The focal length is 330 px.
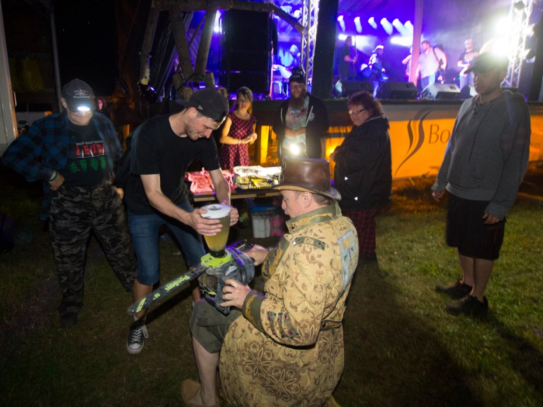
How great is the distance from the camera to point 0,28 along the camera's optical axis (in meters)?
2.60

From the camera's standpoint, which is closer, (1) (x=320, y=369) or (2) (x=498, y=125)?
(1) (x=320, y=369)

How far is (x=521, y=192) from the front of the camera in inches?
339

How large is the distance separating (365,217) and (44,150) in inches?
151

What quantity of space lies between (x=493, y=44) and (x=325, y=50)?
54.4 feet

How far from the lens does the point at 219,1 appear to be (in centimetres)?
791

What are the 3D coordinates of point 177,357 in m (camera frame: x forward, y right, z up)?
(3.23, -0.93, -1.52)

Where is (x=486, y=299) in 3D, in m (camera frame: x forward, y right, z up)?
(3.91, 2.47, -1.11)

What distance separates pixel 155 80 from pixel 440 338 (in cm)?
1057

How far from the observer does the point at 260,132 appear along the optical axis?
8620mm

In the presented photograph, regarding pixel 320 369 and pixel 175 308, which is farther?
pixel 175 308

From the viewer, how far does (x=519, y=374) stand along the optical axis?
3.10 m

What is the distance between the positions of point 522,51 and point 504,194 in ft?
57.4

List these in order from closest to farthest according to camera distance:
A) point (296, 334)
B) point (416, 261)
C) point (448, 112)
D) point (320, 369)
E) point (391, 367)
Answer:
1. point (296, 334)
2. point (320, 369)
3. point (391, 367)
4. point (416, 261)
5. point (448, 112)

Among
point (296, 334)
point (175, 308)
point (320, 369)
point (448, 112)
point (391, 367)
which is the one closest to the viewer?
point (296, 334)

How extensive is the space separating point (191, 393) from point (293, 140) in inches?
177

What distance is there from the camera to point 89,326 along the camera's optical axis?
11.7 ft

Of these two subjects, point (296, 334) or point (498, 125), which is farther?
point (498, 125)

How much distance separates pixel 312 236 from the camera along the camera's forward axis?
1.71 metres

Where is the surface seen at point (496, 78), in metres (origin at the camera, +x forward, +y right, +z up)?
(3.35, 2.21, 1.23)

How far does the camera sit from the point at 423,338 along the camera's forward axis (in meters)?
3.56

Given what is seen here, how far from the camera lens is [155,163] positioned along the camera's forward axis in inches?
108

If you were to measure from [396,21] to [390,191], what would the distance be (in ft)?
79.0
